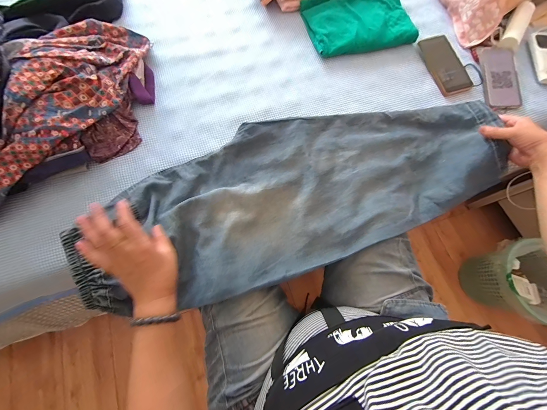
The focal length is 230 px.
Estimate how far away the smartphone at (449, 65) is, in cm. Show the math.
Opposite edges: (427, 38), (460, 92)
True size across the line of sight: about 15.8 cm
Size in pixels = sqrt((460 - 427)^2 + (92 - 38)^2) = 63 px
Distance from the camera = focal length * true size / size in pixels = 230 * 15.8 / 63 = 57.7 cm
